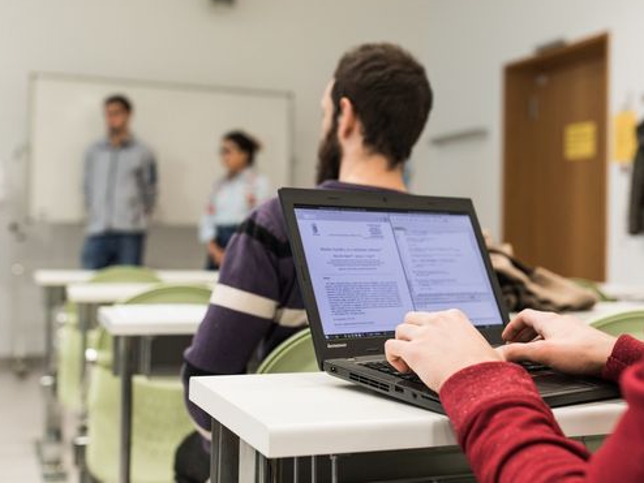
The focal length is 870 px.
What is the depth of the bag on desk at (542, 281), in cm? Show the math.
Opposite edges: (485, 237), (600, 297)
True size ≈ 26.7 cm
Size in the image = √((600 - 485)² + (297 - 237)²) = 130 px
Distance from the camera = focal length · true size / size in the image = 870 · 26.7 / 130 = 178.7 cm
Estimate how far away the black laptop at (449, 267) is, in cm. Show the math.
Opposite edges: (279, 191), (617, 395)
True size ≈ 46.1 cm
Size in the image = √((617 - 279)² + (395 - 191)²) = 395 px
Distance from the camera = focal length · true size / size in the image = 870 · 46.1 / 395 = 101.5 cm
